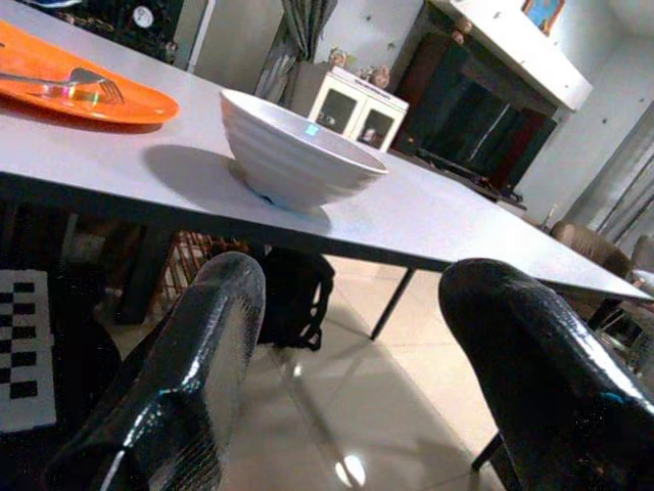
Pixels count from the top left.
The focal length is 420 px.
> camera to point (341, 466) distance pls
(in mm) Number only.
1040
> Which one is more distant from the lens: point (160, 221) or point (201, 189)?
point (201, 189)
> Point (486, 270) and point (36, 324): which one is nearer to the camera?
point (486, 270)
> Please tell me the depth of point (219, 307) as seen from the camera. (in mm) Number only.
71
> Report the depth value at point (297, 207). (in mm) Number only.
351
> Quick check: how far is point (201, 189) from point (341, 466) (mm)? Number only.
968
